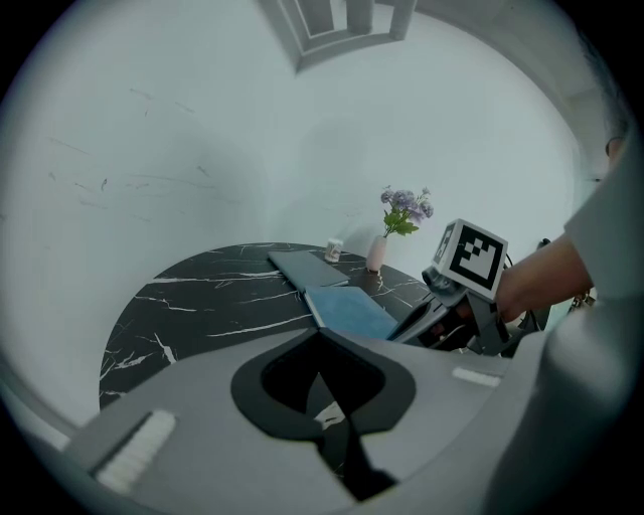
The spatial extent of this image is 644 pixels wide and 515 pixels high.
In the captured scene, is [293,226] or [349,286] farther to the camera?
[293,226]

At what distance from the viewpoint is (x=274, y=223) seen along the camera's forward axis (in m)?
0.727

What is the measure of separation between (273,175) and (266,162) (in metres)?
0.082

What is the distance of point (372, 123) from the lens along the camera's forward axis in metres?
0.522

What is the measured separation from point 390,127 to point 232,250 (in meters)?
0.810

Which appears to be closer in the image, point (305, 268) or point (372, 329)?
point (372, 329)

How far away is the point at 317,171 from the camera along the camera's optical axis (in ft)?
2.064

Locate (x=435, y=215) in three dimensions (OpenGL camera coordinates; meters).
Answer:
(0.525, 0.179, -0.581)

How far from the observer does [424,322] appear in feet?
0.469

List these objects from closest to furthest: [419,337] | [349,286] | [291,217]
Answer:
[419,337]
[349,286]
[291,217]

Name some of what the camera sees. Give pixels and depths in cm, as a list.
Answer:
- grey panel [307, 268]: 41.0 cm
- blue notebook panel [350, 311]: 26.7 cm
- pale vase [377, 250]: 50.7 cm
- small white jar [334, 248]: 51.8 cm
- round black marble table [201, 303]: 21.3 cm

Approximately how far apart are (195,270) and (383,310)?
1.407ft

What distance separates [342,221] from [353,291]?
1.347 feet

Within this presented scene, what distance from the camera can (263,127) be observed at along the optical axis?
478 mm

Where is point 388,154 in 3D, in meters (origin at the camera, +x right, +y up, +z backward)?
(0.299, 0.436, -0.552)

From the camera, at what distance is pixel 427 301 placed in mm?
174

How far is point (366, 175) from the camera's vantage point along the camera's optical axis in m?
0.598

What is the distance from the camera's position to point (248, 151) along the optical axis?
45.8 cm
